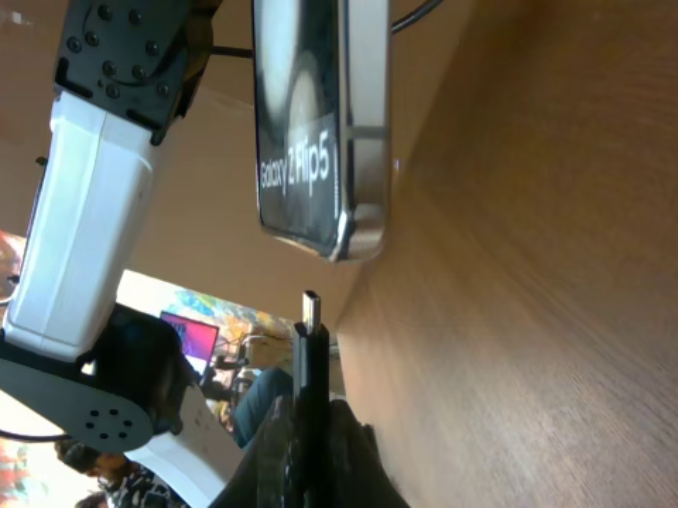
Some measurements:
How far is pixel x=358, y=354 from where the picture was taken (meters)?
About 0.816 meters

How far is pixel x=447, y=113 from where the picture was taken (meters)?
About 0.746 meters

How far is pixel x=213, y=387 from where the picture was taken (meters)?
About 2.057 meters

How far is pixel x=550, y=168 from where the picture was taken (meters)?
About 0.453 meters

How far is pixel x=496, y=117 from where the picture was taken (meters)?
About 0.587 meters

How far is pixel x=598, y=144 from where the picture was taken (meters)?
About 0.400 meters

